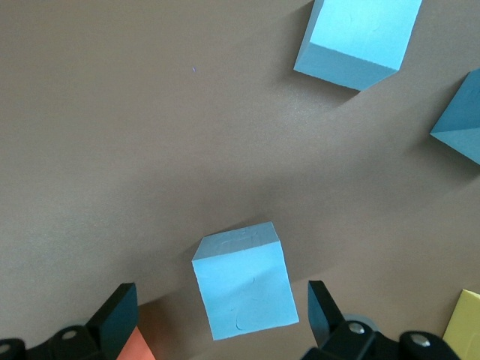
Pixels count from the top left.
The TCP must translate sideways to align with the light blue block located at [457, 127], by 172 millimetres right.
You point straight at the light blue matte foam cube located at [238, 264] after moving 9 millimetres right and 0 millimetres up.
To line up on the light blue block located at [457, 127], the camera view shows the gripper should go up.
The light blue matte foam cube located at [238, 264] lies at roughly 195 millimetres from the camera.
